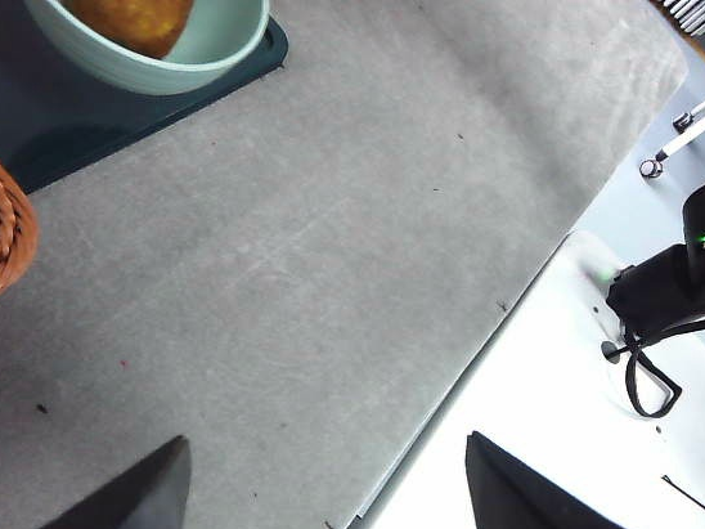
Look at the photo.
Suppose you stand behind the camera facing the same way. Which shoulder, right or left, is the bowl located at column 166, row 79 farther from?
A. right
B. left
Answer: A
Suppose I mirror this picture across its vertical axis. Would the yellowish fruit then appear on the right or left?
A. right
B. left
Answer: A
